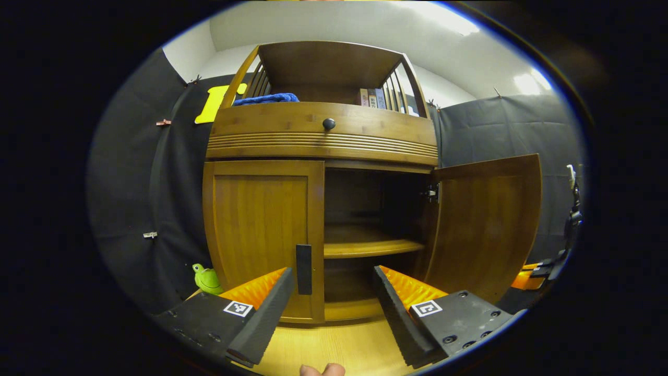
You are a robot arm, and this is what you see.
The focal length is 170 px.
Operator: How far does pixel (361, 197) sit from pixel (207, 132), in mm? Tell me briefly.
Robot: The Euclidean distance from pixel (207, 132) to pixel (361, 197) measures 837 millimetres.
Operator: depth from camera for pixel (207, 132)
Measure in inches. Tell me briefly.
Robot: Pixel (207, 132) lies at roughly 25.0 inches from the camera.
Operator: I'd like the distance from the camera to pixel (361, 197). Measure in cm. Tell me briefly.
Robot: In this image, the depth of pixel (361, 197) is roughly 63.1 centimetres.
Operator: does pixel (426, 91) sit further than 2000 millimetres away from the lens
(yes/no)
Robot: No.
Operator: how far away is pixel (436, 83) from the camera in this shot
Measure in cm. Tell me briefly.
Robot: Measured from the camera, pixel (436, 83) is 102.4 centimetres away.
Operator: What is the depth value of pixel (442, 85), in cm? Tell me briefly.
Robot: Pixel (442, 85) lies at roughly 103.6 centimetres from the camera.
